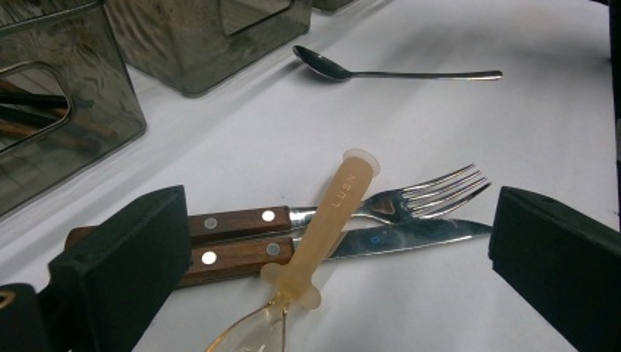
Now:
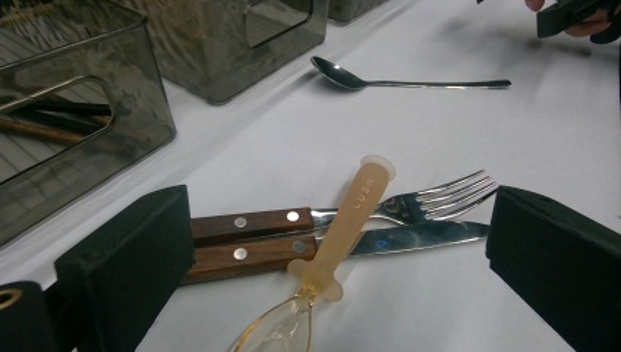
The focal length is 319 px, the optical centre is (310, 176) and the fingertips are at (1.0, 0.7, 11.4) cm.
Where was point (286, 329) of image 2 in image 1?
[258, 341]
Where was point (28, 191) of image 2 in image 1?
out of view
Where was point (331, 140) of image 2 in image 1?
[313, 133]
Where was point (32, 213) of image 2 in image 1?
out of view
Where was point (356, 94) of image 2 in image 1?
[341, 85]
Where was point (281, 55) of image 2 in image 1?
[263, 44]
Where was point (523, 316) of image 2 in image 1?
[516, 320]
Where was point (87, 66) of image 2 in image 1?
[36, 50]
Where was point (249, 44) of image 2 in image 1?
[226, 32]
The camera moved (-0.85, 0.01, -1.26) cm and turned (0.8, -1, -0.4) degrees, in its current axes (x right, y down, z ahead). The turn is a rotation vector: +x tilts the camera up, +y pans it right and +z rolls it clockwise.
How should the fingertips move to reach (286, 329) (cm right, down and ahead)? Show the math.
Match in image 1: (258, 341)
Lens distortion: small
With the camera's turn undone = (258, 341) rotated by (-0.8, 1, 0.4) degrees = (262, 346)
Shift in x = 262 - 286 = -24 px
Pixels from centre = 262 - 310 = -48 px
Depth = (focal length * move right - pixels from centre * move ahead) / shift = (319 * (-0.85) - (-48) * (-1.26)) / (-24) = (-271.15 - 60.48) / (-24) = -331.63 / (-24) = 13.8 cm
Right of the camera = (x - centre x) * depth / focal length = (286 - 310) * 13.8 / 319 = -1.0 cm
Down from the camera = (y - centre y) * depth / focal length = (329 - 176) * 13.8 / 319 = 6.6 cm
Offset = (right, down, depth) - fingertips = (-1.0, 6.6, 13.8) - (1.0, 0.7, 11.4) = (-2.0, 5.9, 2.4) cm
Between the fingers? no
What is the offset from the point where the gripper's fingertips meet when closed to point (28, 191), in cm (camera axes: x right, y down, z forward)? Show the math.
Match in image 1: out of view, so can't triangulate
Depth by eye ~ 15.0 cm
Right of the camera = (x - centre x) * depth / focal length = (28 - 310) * 15.0 / 319 = -13.3 cm
Down from the camera = (y - centre y) * depth / focal length = (191 - 176) * 15.0 / 319 = 0.7 cm
Offset = (right, down, depth) - fingertips = (-13.3, 0.7, 15.0) - (1.0, 0.7, 11.4) = (-14.3, 0.0, 3.6) cm
Between the fingers? no
